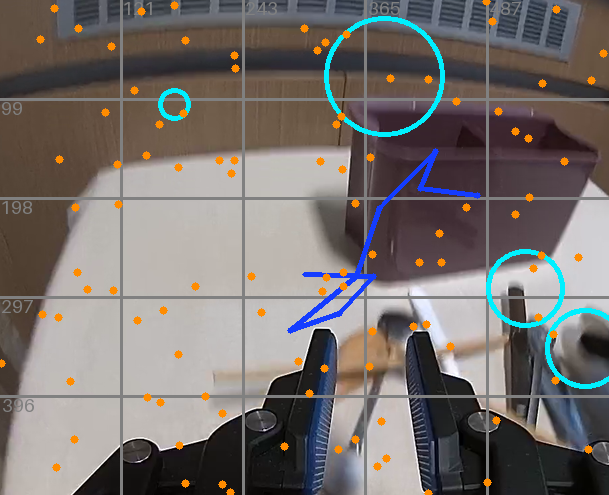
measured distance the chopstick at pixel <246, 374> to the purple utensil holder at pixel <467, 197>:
0.175 meters
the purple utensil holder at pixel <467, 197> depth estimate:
0.248 meters
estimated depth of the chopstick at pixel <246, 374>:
0.228 meters
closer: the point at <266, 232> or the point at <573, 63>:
the point at <266, 232>
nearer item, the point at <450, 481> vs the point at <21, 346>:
the point at <450, 481>
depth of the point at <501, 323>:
0.259 meters
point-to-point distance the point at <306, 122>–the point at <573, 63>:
0.356 meters
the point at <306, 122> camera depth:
0.427 meters
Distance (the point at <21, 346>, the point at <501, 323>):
0.671 meters
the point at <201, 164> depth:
0.420 meters
